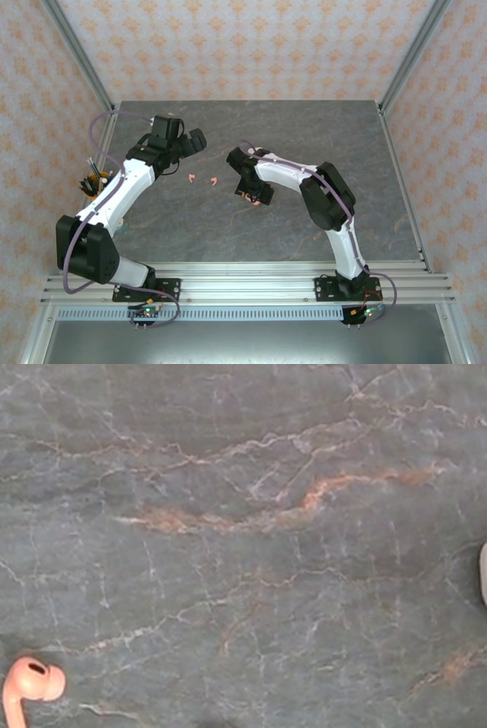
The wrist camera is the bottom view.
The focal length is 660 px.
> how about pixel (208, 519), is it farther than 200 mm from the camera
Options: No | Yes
Yes
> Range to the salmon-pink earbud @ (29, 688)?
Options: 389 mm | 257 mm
257 mm
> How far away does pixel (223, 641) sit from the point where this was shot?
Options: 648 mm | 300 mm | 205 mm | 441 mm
300 mm
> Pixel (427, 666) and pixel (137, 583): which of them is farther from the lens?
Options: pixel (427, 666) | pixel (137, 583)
pixel (427, 666)
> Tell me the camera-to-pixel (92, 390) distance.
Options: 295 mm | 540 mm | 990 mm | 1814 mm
295 mm
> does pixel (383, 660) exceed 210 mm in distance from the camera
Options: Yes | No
Yes
